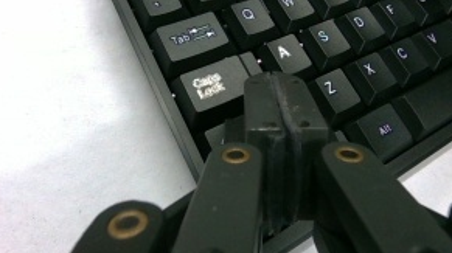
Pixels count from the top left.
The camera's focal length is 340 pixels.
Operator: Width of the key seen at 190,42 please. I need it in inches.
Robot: About 0.7 inches.
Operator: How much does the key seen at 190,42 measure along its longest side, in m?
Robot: About 0.025 metres.
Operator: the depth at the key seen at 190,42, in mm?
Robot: About 115 millimetres.
